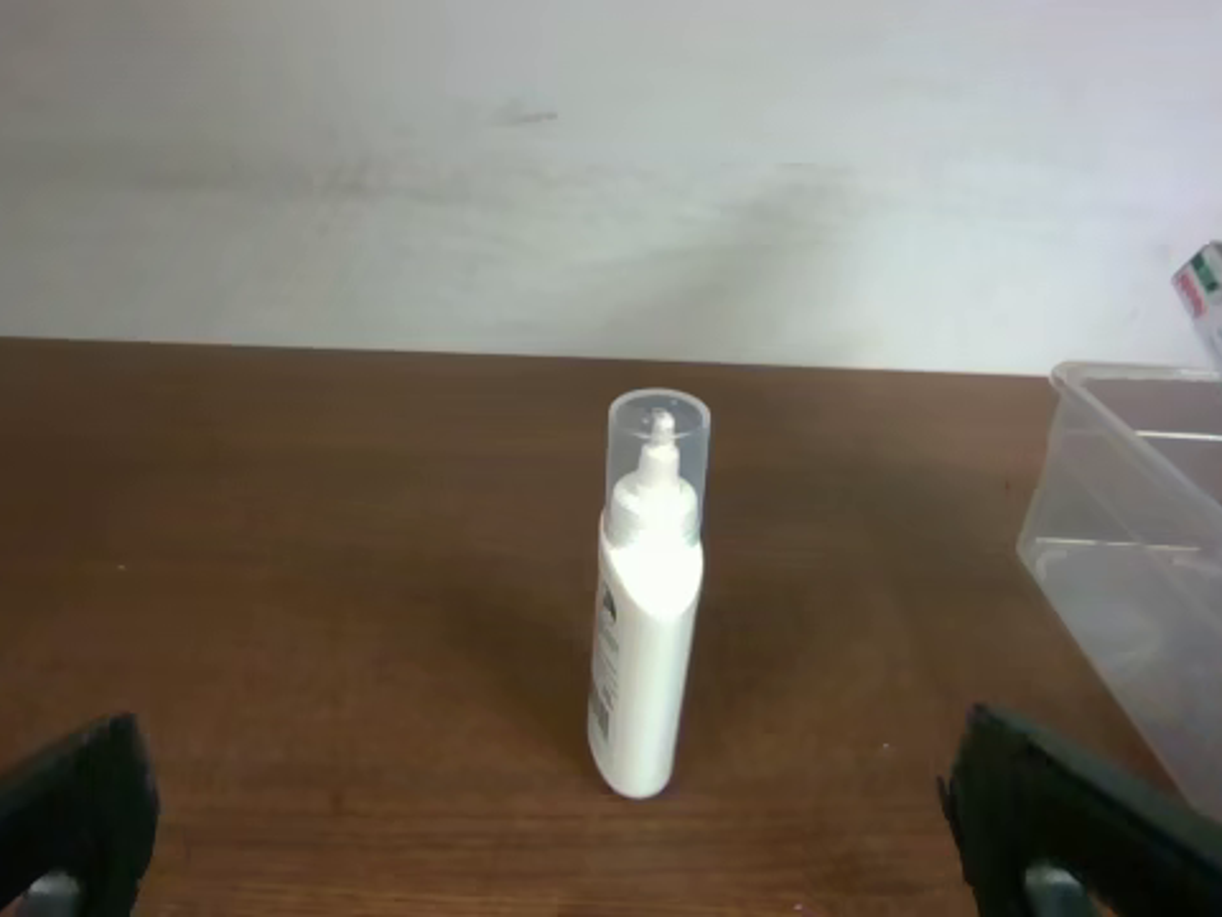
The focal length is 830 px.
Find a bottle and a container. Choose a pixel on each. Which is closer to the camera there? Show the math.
Bottle: pixel (650, 556), depth ≈ 24.5 cm
Container: pixel (1210, 594), depth ≈ 28.3 cm
Depths: 24.5 < 28.3
Closer: bottle
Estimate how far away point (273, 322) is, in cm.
61.5
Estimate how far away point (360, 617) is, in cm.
36.6
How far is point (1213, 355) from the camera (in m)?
0.326
